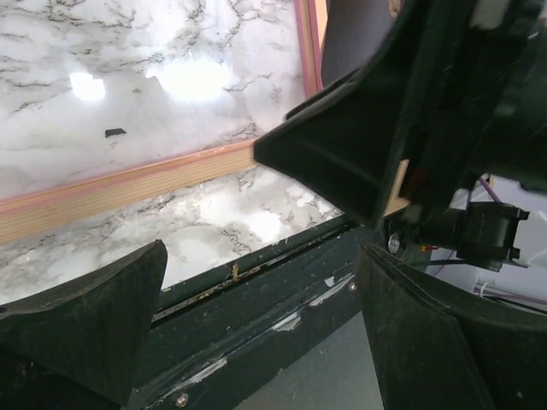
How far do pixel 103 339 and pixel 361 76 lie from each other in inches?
4.70

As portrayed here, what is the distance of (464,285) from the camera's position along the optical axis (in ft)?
2.321

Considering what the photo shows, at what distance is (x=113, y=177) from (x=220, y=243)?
0.106m

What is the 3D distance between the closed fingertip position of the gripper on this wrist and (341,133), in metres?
0.063

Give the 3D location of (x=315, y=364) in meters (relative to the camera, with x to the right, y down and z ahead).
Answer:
(0.049, 0.191, 0.409)

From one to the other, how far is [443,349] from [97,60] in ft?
0.789

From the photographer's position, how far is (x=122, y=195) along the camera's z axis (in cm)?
21.7

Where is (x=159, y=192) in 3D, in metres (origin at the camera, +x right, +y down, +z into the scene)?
(-0.081, -0.011, 0.232)

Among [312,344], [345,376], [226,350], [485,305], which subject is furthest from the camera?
[345,376]

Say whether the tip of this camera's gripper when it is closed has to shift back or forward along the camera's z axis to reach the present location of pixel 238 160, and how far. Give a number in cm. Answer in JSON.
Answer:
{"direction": "forward", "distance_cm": 12.0}

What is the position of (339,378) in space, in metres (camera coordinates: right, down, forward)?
(0.086, 0.229, 0.449)

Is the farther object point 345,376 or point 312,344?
point 345,376

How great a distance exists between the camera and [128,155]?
0.233 meters

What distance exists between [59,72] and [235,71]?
0.128 m

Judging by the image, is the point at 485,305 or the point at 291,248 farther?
the point at 291,248

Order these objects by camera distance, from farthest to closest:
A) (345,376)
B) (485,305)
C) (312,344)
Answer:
(345,376), (312,344), (485,305)

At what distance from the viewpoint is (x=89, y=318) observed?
0.280ft

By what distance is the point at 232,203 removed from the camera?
29.7 cm

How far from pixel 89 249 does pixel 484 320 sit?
23.3cm

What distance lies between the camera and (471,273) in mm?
724

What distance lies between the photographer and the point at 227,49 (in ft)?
0.885

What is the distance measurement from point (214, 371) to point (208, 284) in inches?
3.34

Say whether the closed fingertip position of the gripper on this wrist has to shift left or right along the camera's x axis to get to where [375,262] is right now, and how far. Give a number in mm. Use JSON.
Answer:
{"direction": "right", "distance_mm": 42}

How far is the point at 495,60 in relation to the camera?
9.5 cm

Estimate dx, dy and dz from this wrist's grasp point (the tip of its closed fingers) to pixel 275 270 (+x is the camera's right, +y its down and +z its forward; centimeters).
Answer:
(0.6, 4.4, 19.7)

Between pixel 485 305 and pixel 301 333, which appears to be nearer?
pixel 485 305

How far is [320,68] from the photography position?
31.6cm
